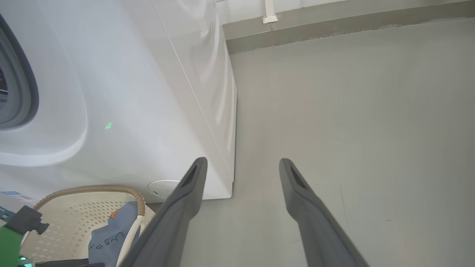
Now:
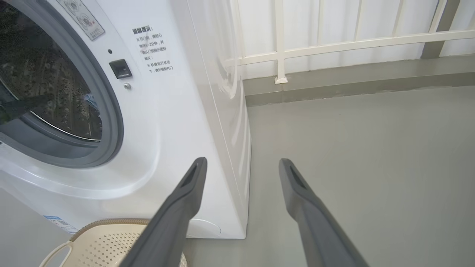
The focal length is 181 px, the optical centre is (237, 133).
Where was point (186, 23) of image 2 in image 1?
out of view
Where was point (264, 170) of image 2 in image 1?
[252, 123]
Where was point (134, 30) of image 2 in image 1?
out of view
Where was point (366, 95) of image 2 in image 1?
[368, 31]
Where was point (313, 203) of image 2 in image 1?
on the gripper
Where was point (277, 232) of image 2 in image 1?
[267, 187]
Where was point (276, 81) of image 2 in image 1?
[264, 20]
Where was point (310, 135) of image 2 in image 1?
[303, 80]
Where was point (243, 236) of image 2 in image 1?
[229, 195]
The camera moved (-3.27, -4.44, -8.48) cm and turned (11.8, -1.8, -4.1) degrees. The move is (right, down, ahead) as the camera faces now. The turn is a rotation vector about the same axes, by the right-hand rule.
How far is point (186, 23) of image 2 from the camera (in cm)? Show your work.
In image 1: out of view, so can't triangulate
Depth ≈ 19.1 cm
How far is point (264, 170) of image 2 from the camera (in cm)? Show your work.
In image 1: (252, 123)
Lens distortion: small
With the camera's turn undone = (252, 123) rotated by (-11.8, 1.8, 4.1) degrees = (257, 162)
Parallax in y = 162 − 170 = -8 px, too small to triangulate
Depth ≈ 62.0 cm
